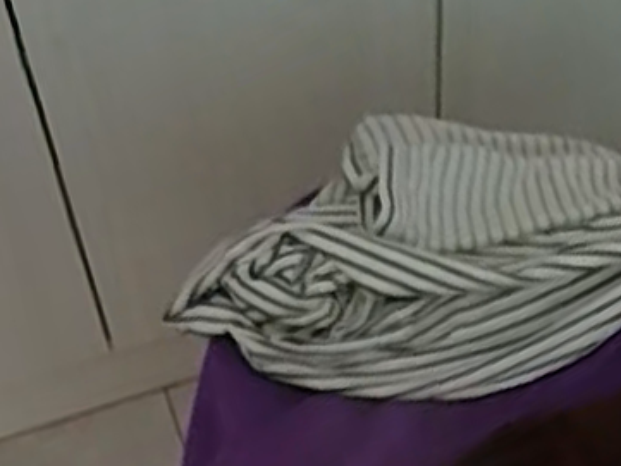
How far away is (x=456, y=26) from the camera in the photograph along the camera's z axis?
1.063 m

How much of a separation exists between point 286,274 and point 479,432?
16.1 centimetres

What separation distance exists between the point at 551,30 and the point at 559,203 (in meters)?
0.409

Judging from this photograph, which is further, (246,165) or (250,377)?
(246,165)

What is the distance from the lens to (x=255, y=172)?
3.697ft

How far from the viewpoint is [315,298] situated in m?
0.703

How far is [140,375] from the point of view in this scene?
1301 mm

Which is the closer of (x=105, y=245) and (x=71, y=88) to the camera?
(x=71, y=88)

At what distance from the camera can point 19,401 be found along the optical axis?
1.254m

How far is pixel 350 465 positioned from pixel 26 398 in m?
0.664

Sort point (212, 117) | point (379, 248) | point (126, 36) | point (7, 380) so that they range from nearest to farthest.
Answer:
point (379, 248) → point (126, 36) → point (212, 117) → point (7, 380)

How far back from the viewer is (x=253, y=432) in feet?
2.343

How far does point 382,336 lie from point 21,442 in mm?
717

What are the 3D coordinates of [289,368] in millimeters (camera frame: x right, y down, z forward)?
(-13, 84, 715)

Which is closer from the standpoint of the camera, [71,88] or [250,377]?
[250,377]

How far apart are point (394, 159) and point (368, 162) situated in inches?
1.28

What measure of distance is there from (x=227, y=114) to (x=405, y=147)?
0.361 metres

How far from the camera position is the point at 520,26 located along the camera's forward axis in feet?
3.609

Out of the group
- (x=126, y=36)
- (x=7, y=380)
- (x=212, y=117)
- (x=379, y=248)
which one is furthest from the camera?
(x=7, y=380)

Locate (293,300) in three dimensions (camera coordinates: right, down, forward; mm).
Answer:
(-10, 41, 704)

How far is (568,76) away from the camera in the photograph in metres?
1.174

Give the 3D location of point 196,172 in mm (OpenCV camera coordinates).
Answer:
(-110, -59, 1121)

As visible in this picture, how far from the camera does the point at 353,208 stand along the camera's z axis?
77.4cm
